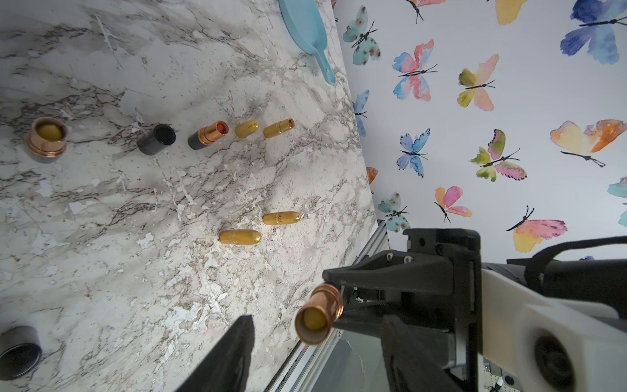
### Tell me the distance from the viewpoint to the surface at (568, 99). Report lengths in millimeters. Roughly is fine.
~498 mm

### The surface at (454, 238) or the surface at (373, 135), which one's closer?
the surface at (454, 238)

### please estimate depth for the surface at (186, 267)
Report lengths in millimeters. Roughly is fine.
~264 mm

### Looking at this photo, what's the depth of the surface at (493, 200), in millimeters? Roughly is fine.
~633 mm

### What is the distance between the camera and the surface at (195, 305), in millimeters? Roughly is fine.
~268 mm

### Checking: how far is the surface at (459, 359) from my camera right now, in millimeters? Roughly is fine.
~122 mm

